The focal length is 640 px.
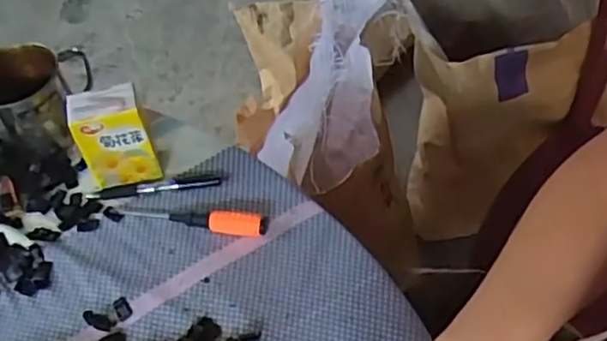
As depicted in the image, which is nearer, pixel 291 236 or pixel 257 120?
pixel 291 236

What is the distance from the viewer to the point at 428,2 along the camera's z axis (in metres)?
1.294

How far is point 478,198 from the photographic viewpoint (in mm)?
1486

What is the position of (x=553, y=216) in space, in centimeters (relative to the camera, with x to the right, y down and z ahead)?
(15.7, 2.9, 40.4)

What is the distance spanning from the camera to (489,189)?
1466 millimetres

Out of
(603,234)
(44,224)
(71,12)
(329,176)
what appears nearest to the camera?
(603,234)

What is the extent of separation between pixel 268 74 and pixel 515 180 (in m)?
0.890

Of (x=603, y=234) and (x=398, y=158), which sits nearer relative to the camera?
(x=603, y=234)

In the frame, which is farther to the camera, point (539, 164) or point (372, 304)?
point (539, 164)

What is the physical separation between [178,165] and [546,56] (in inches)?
24.86

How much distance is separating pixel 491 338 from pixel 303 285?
249mm

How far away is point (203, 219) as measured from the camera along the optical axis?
0.639 metres

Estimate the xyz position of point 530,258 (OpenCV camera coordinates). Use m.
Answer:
(0.139, 0.054, 0.395)

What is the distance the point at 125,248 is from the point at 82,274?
46mm

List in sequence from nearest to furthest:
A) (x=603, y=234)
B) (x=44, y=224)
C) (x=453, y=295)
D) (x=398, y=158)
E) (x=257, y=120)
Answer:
(x=603, y=234) < (x=44, y=224) < (x=453, y=295) < (x=257, y=120) < (x=398, y=158)

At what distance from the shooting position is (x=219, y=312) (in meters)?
0.584

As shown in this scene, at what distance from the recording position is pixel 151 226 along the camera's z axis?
644 mm

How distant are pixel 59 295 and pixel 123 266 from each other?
0.063 m

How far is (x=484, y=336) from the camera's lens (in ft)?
1.235

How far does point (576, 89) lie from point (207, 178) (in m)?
0.714

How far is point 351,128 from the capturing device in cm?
117.1

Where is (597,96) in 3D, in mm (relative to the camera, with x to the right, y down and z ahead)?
(510, -129, 1120)

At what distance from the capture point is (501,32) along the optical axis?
1364 millimetres
